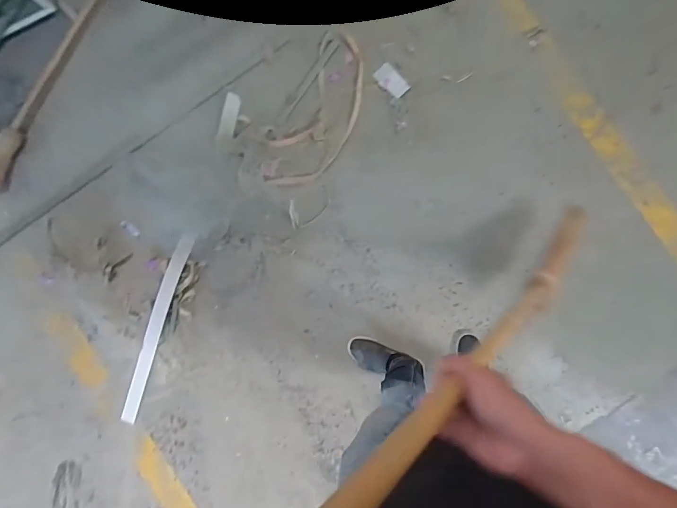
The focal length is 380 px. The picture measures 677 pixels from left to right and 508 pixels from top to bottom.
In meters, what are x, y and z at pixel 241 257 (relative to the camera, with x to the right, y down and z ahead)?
(-0.318, 0.012, 1.288)

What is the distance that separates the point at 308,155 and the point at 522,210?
0.730 metres

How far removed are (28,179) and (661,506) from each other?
1.735m

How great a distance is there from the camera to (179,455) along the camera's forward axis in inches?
51.87

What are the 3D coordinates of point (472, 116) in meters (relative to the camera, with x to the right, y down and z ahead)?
(0.457, -0.466, 1.259)

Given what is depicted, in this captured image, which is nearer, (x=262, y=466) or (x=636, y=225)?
(x=636, y=225)

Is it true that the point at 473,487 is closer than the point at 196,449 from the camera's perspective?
Yes

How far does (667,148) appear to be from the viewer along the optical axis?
3.775ft

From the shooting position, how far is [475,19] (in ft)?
3.931

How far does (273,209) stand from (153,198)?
0.375 metres

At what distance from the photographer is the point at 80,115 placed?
4.468 feet

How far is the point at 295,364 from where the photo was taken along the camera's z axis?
50.86 inches

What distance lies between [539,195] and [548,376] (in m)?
0.589

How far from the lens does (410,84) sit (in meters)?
1.240

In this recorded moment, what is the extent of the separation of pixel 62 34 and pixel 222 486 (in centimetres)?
161.2

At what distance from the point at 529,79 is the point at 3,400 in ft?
6.907

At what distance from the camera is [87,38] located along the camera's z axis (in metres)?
1.303

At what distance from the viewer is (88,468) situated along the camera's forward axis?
135.5cm

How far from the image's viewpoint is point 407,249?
1.261 metres

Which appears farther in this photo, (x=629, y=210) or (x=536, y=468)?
(x=629, y=210)

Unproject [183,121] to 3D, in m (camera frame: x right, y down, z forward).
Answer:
(-0.495, -0.429, 1.268)

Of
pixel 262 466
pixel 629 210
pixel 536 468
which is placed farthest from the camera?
pixel 262 466

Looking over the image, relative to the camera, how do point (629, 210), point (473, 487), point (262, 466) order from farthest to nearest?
1. point (262, 466)
2. point (629, 210)
3. point (473, 487)
